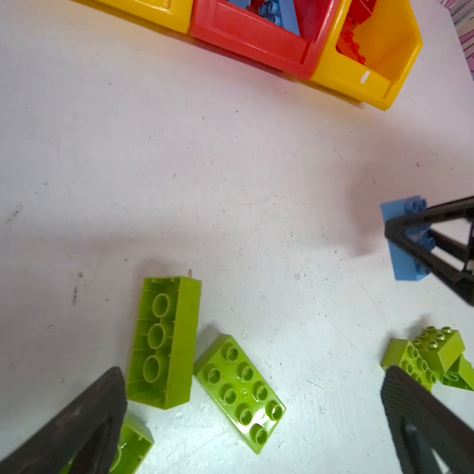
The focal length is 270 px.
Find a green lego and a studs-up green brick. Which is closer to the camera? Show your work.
Green lego: pixel (403, 354), depth: about 24.9 cm
Studs-up green brick: pixel (229, 377), depth: about 17.0 cm
Compare the depths: 17.0 < 24.9
Closer to the camera: studs-up green brick
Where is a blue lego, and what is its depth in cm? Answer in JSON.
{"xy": [408, 270], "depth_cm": 22.5}
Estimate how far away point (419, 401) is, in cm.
7.4
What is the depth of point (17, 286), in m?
0.14
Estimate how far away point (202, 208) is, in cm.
20.7
